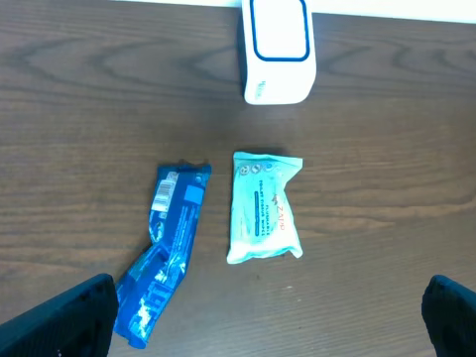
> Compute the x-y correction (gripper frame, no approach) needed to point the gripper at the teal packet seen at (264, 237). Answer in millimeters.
Left by 4 millimeters; down by 134 millimeters
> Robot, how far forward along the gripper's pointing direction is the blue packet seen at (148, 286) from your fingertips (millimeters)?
158 millimeters
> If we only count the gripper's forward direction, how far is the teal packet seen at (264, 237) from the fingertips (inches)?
8.2 inches
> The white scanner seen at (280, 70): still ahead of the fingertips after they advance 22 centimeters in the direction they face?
Yes
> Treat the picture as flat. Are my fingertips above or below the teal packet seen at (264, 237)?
Below
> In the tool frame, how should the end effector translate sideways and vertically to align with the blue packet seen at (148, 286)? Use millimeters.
Left by 114 millimeters; down by 153 millimeters
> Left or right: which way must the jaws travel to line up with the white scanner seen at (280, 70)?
Right
